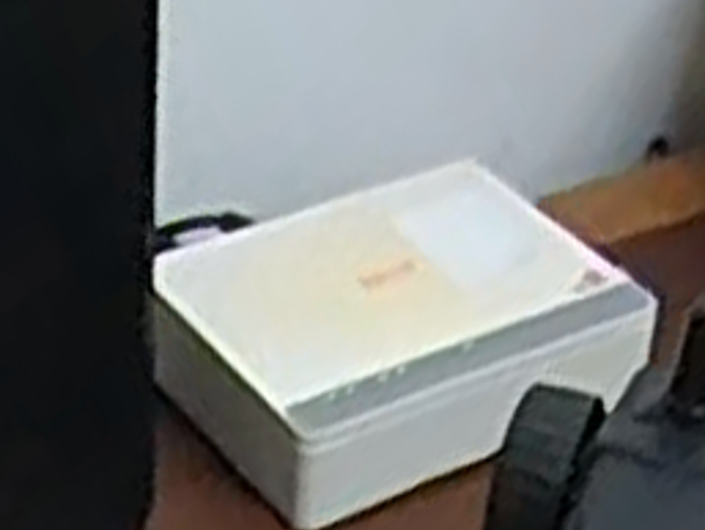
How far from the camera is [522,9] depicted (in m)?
0.91

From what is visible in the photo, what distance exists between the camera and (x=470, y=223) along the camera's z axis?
0.71 m

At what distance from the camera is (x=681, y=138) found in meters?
0.89

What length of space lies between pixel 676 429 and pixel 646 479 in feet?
0.06

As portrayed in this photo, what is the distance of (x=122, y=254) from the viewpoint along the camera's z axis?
56.4 centimetres

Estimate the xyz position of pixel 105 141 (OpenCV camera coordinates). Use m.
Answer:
(-0.065, -0.032, 0.543)

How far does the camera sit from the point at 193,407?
662 millimetres

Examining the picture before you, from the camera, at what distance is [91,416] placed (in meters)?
0.58

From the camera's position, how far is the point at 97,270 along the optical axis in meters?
0.56

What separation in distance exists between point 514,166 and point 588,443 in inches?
19.74

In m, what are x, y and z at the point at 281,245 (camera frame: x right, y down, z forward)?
(-0.024, -0.006, 0.688)

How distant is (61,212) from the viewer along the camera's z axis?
544 millimetres

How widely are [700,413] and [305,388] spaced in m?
0.21

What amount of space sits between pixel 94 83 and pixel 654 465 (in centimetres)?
18.8

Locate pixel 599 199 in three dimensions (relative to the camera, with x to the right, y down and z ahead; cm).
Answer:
(10.7, -2.9, 89.8)

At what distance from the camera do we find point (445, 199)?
0.72m

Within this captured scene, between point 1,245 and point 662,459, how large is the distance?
0.20m
